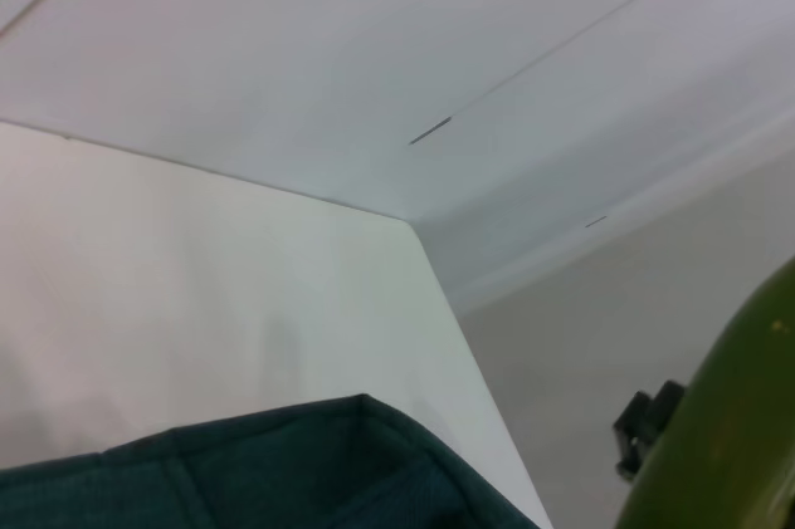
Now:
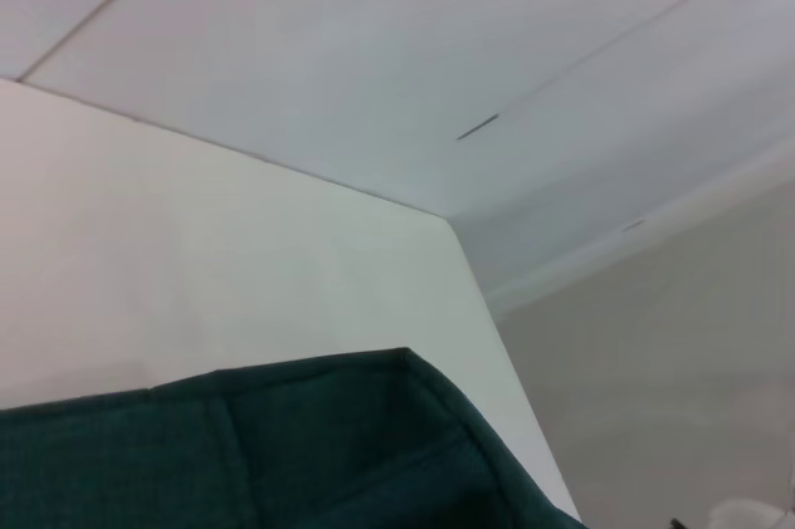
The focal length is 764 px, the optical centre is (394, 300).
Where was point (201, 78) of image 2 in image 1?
[137, 91]
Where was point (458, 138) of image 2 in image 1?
[414, 143]
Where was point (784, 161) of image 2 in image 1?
[744, 153]
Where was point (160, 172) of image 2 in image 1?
[97, 190]
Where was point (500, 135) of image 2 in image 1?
[456, 138]
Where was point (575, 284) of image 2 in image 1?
[543, 280]
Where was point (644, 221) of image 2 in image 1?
[608, 217]
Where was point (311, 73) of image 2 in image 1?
[254, 83]
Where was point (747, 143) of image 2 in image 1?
[707, 137]
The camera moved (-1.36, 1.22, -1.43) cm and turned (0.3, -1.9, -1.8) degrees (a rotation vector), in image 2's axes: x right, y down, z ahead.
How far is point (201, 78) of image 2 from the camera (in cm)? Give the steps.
In image 1: (137, 91)
Lens distortion: small
Without the rotation = (137, 91) rotated by (-0.3, 1.9, 1.8) degrees = (172, 90)
Parallax in x = 172 - 201 = -29 px
Pixels from centre = 172 - 394 = -222 px
Depth = (focal length * move right - pixels from centre * move ahead) / parallax = (764 * (-1.36) - (-222) * (-1.43)) / (-29) = (-1039.04 - 317.46) / (-29) = -1356.5 / (-29) = 46.8 cm
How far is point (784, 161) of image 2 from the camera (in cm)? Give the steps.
In image 1: (744, 153)
Lens distortion: small
Without the rotation = (744, 153) rotated by (-0.3, 1.9, 1.8) degrees = (779, 166)
Parallax in x = 779 - 784 = -5 px, too small to triangulate
Estimated depth ~ 126.5 cm
